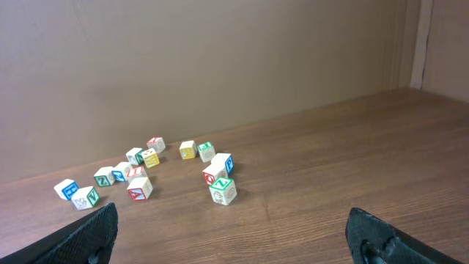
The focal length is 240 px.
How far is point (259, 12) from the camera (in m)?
0.536
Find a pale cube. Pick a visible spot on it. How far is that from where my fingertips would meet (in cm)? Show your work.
Where the fingertips would meet: pixel (231, 218), depth ≈ 9.5 cm
Pale cube: pixel (222, 189), depth ≈ 37.1 cm
Forward = object depth − fingertip depth = 37.1 − 9.5 = 27.6 cm
Right of the fingertips ≈ -1.5 cm
Down from the fingertips ≈ 5.6 cm
Distance = √(forward² + right² + down²) = √(27.6² + (-1.5)² + 5.6²) = 28.2 cm
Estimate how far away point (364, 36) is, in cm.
58.2
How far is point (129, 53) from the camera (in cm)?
54.3
